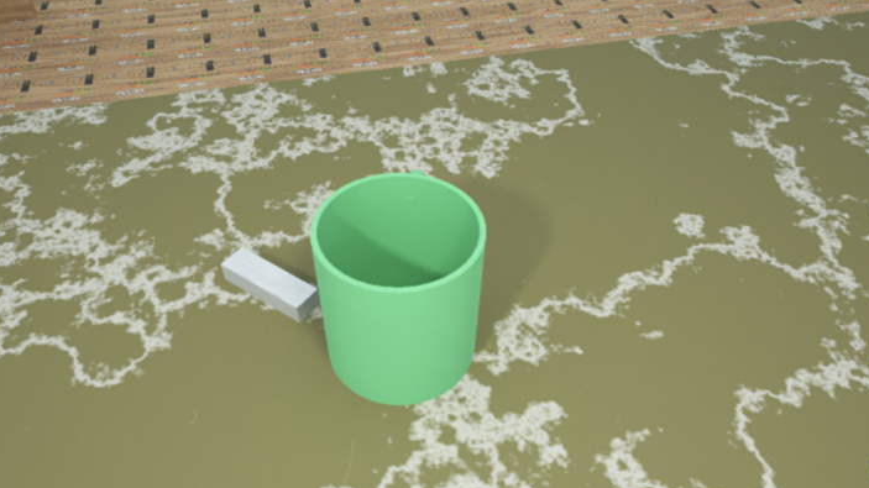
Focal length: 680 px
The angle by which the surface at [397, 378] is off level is 90 degrees.
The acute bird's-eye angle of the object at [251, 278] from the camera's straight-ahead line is 57 degrees.
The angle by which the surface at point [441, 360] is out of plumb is 0 degrees.
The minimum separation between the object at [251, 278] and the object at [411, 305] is 1.8 cm.
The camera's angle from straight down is 46 degrees.
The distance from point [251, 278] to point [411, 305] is 15.0 cm.
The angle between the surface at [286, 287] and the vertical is 90 degrees.
